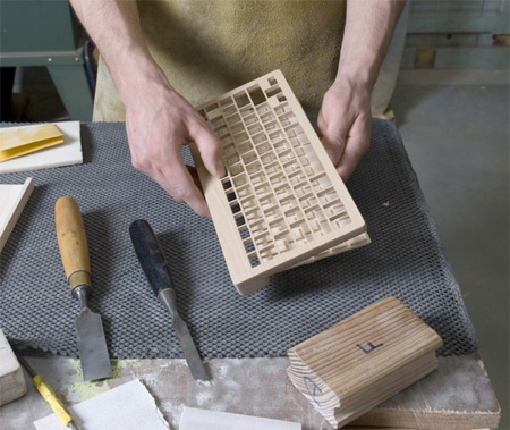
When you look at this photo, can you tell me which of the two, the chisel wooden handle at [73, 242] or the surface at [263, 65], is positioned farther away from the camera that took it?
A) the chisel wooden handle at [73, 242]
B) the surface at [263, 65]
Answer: B
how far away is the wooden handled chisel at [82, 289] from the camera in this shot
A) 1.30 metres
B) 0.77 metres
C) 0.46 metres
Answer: A
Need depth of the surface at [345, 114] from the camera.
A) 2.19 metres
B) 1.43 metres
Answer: B
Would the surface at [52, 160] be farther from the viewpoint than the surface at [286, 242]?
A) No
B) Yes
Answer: B
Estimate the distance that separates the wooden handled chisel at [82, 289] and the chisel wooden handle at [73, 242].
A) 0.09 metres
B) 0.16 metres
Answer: A
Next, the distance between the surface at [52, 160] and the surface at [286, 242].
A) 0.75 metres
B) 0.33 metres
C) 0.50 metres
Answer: C
